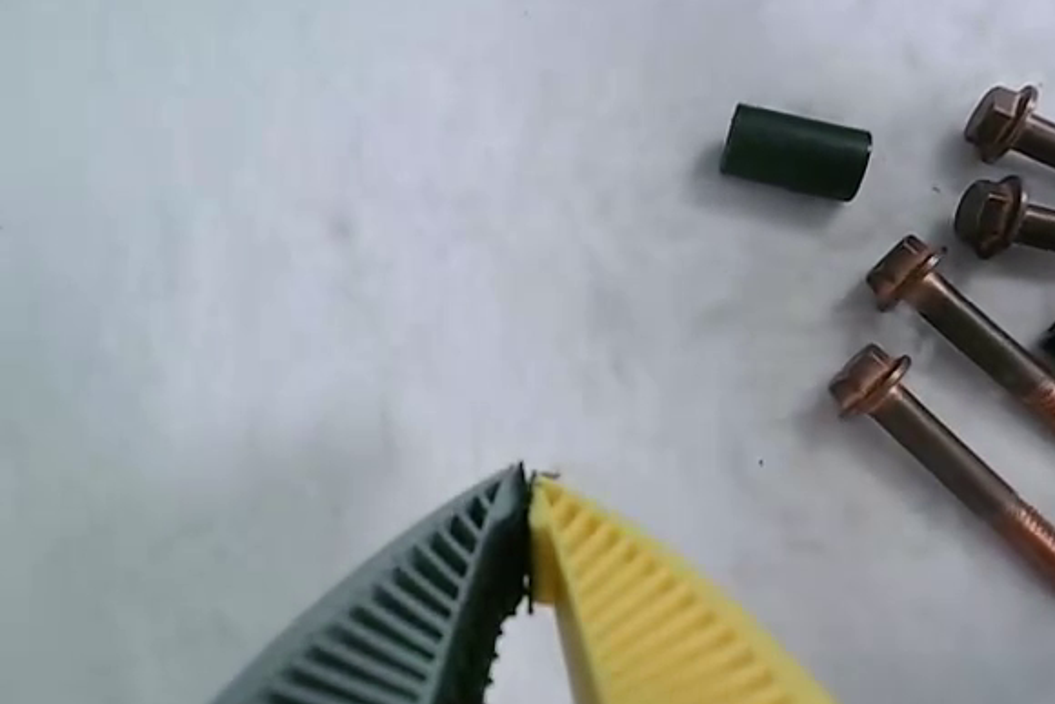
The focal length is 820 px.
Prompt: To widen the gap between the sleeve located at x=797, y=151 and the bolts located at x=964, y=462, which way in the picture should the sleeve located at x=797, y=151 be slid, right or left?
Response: Left

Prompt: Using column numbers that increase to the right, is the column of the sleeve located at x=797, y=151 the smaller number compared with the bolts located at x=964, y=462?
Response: Yes

